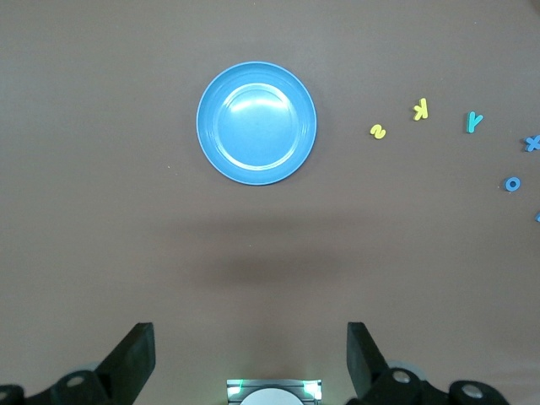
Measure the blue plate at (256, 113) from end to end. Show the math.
True size: about 19.7 cm
Opposite edges: (256, 62), (256, 184)
Size in pixels = 184 - 62 = 122 px
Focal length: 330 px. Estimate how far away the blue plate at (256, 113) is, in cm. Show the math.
Depth = focal length * true size / size in pixels = 330 * 19.7 / 122 = 53.3 cm
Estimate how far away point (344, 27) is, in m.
0.53
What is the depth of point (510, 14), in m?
0.52
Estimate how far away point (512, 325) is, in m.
0.63
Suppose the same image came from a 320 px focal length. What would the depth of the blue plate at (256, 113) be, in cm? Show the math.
Depth = focal length * true size / size in pixels = 320 * 19.7 / 122 = 51.7 cm
